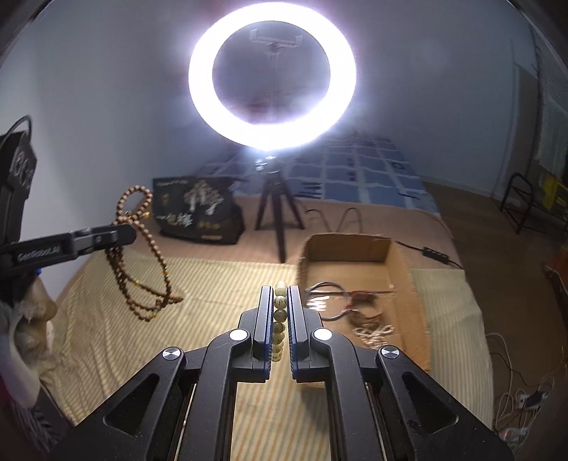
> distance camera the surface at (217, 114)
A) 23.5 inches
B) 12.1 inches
B
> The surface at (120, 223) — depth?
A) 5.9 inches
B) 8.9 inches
A
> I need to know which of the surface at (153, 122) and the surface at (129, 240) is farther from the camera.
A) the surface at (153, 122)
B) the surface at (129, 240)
A
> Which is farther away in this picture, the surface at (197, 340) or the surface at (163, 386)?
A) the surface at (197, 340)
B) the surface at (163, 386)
A
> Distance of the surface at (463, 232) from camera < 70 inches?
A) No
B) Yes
B
